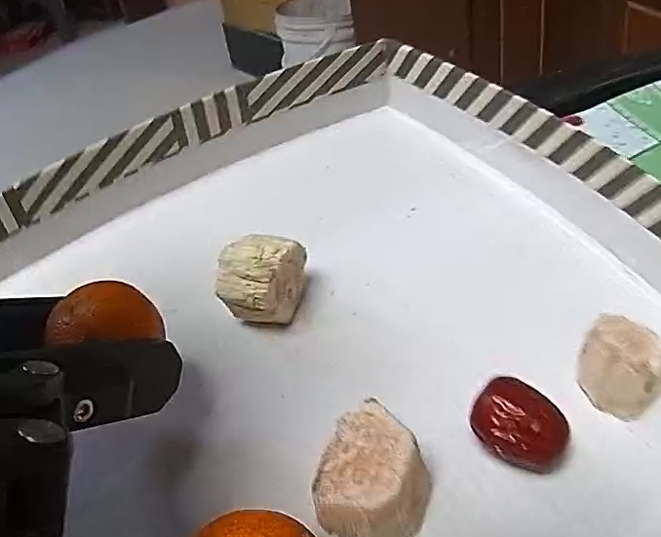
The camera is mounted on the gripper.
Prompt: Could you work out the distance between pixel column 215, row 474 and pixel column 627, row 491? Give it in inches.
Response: Approx. 4.6in.

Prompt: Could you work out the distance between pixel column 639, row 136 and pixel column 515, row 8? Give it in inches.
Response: Approx. 46.2in.

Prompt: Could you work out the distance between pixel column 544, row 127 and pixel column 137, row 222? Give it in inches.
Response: Approx. 6.5in.

